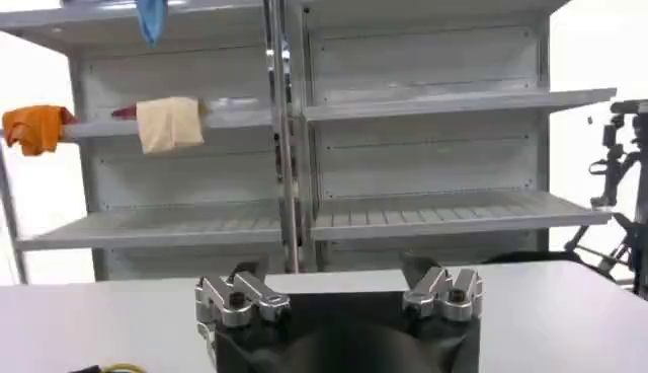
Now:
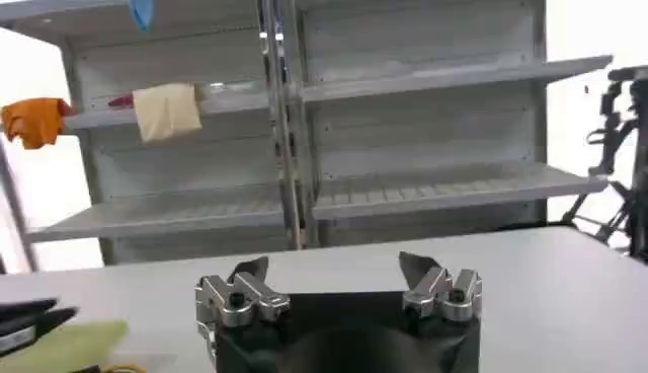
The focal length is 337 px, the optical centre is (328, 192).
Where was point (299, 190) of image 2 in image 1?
[298, 207]
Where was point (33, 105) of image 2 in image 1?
[36, 112]
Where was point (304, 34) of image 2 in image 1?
[310, 55]
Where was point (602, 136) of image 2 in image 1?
[605, 167]
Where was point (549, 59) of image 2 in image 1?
[552, 89]
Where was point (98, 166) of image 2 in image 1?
[97, 176]
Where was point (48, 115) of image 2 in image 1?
[49, 122]
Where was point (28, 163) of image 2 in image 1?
[26, 170]
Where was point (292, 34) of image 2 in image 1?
[298, 54]
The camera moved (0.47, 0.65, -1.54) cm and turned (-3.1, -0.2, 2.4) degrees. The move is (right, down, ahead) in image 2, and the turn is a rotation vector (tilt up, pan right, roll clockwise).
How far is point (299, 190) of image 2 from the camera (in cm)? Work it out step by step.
Match in image 1: (298, 207)
Lens distortion: small
Corrected for the turn = (298, 207) rotated by (3.1, 0.2, -2.4) degrees = (299, 190)
Disparity in x = 299 − 299 = 0 px, too small to triangulate
Depth by eye ≈ 95.8 cm
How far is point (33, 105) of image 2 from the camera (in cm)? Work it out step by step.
Match in image 1: (36, 112)
Lens distortion: small
Corrected for the turn = (36, 112) rotated by (3.1, 0.2, -2.4) degrees = (31, 105)
Disparity in x = 31 − 33 = -2 px, too small to triangulate
Depth by eye ≈ 103.0 cm
